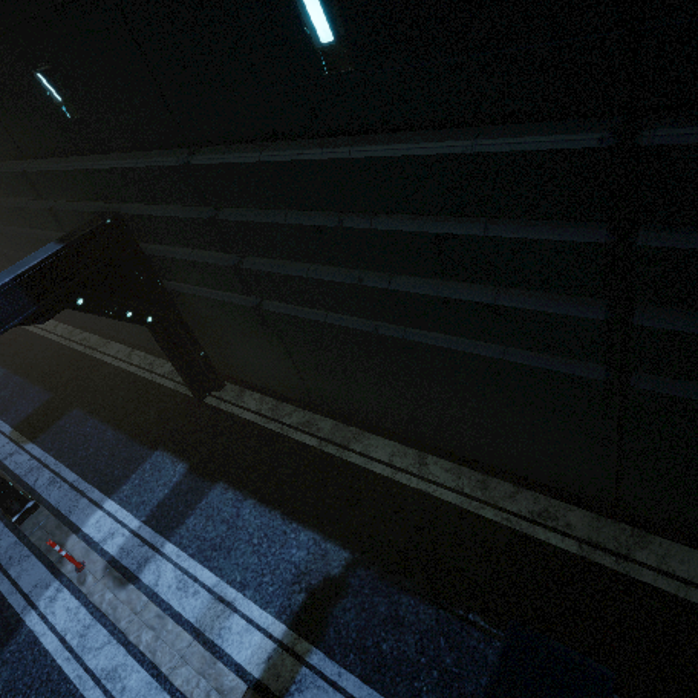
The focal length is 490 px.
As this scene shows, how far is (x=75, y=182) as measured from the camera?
969cm

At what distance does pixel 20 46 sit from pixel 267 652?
411 inches

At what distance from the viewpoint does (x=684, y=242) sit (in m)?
4.09

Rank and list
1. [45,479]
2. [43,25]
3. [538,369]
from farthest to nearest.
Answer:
[45,479], [43,25], [538,369]

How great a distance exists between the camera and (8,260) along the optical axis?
16.2 metres

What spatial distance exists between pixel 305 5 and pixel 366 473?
7.54 metres

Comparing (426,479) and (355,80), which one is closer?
(355,80)

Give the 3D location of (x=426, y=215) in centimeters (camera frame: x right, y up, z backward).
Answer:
(93, 160, -566)

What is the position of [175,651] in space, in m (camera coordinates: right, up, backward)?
(-2.64, -4.58, -8.13)

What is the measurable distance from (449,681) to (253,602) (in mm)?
3221

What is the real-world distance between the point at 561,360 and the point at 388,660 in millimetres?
4710

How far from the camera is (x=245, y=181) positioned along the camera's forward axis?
6.73 metres

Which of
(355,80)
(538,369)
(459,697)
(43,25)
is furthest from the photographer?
(43,25)

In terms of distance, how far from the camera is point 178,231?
8.74m

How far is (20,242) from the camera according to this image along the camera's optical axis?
14236 mm

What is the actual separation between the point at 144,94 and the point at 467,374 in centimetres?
626

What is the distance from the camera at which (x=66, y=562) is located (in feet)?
32.8

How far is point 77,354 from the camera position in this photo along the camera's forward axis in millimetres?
15949

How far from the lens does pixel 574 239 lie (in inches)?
182

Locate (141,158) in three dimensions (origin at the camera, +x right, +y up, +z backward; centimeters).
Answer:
(-346, 321, -799)

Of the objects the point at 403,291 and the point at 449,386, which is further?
the point at 449,386

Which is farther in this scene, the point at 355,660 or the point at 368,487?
the point at 368,487

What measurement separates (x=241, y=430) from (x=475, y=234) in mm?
7715
